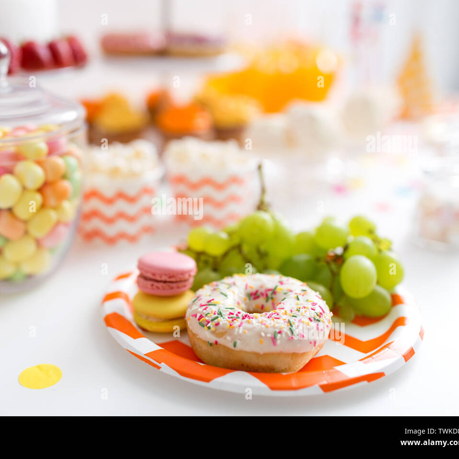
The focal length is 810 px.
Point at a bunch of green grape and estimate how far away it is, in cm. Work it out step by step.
Location: (304, 259)
Edge pixels: (187, 238), (403, 274)
Apparent size = √((403 − 187)² + (274 − 238)²) = 219 px
Real size ≈ 14.6 cm
Depth = focal length × real size ÷ apparent size = 810 × 14.6 ÷ 219 = 54.0 cm
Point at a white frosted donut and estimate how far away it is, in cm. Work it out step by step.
Location: (257, 323)
Edge pixels: (187, 321), (331, 324)
Apparent size = √((331 − 187)² + (324 − 321)²) = 144 px
Real size ≈ 8.3 cm
Depth = focal length × real size ÷ apparent size = 810 × 8.3 ÷ 144 = 46.7 cm
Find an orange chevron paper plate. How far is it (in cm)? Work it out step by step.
Location: (319, 375)
Edge pixels: (114, 338), (411, 355)
Apparent size = √((411 − 114)² + (355 − 338)²) = 297 px
Real size ≈ 17.6 cm
Depth = focal length × real size ÷ apparent size = 810 × 17.6 ÷ 297 = 48.0 cm
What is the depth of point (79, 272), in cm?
60.8
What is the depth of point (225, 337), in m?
0.458
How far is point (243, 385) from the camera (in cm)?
44.5
